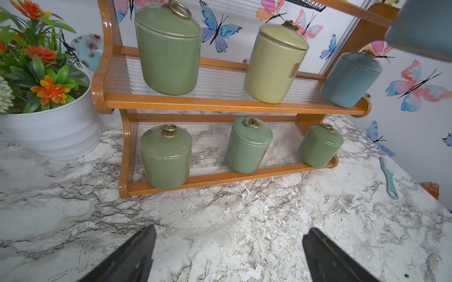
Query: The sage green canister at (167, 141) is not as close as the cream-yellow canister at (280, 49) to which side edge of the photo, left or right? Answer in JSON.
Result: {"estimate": "right"}
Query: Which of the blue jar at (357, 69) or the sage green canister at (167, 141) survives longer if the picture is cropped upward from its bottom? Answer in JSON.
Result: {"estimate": "the blue jar"}
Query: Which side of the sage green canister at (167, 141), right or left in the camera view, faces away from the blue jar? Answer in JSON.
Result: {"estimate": "left"}
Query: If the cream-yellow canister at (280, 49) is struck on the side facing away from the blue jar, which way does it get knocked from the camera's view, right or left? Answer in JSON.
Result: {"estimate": "right"}
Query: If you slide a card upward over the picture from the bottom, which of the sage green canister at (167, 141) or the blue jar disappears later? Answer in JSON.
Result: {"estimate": "the blue jar"}
